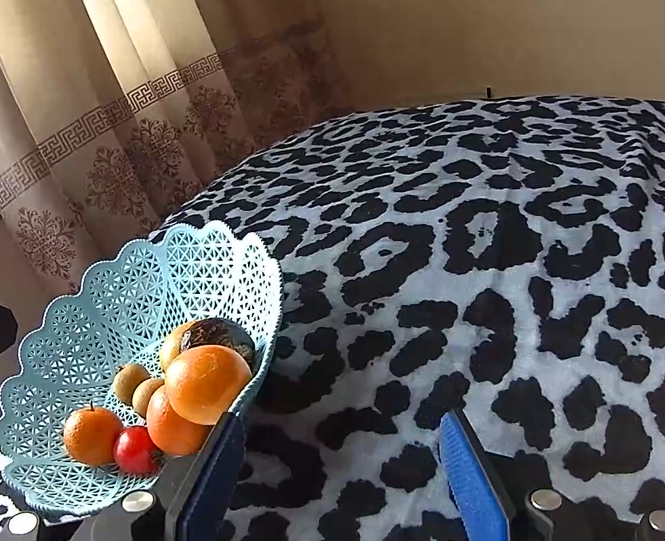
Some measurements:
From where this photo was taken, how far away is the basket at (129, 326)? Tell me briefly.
I'd estimate 299mm.
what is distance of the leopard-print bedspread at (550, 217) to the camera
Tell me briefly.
The camera is 255mm from the leopard-print bedspread at (550, 217).
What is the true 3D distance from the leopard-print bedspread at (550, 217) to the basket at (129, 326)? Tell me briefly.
Straight line: 319mm.
